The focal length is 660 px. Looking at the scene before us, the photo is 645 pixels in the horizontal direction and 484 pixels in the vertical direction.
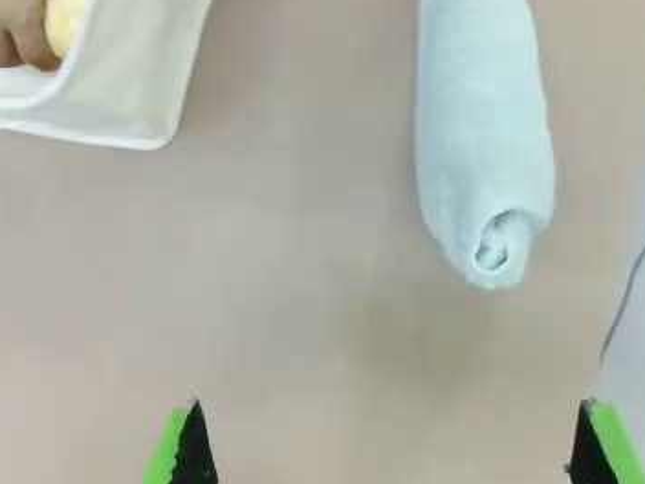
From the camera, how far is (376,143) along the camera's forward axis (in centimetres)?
42.6

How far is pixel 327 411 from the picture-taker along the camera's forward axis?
0.434 metres

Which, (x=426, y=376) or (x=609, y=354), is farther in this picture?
(x=609, y=354)

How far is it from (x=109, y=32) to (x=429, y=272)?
24.3 centimetres

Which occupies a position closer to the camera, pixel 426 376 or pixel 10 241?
pixel 426 376

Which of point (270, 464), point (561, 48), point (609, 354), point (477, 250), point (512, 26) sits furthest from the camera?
point (609, 354)

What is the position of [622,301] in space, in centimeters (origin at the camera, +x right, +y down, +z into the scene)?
(61.4, 12.4, 127.3)

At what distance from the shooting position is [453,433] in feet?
1.394

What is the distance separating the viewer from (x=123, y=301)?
449mm

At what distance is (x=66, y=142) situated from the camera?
45.1 centimetres

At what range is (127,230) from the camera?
0.447 metres

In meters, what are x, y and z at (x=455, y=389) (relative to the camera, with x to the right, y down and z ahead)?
(0.086, 0.097, 0.424)

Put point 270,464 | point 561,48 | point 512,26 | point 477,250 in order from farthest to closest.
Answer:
point 270,464, point 561,48, point 512,26, point 477,250

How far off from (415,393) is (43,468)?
0.944 feet

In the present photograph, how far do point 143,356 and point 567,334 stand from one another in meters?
0.287

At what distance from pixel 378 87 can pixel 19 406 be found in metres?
0.351

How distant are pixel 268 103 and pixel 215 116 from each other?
0.037 metres

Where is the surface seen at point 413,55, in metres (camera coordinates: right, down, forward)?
(0.058, -0.122, 0.422)

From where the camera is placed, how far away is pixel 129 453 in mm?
452

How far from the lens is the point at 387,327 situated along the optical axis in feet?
1.405

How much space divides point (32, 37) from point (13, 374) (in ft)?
0.839

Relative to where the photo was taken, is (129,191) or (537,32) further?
(129,191)

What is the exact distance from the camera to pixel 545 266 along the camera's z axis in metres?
0.416
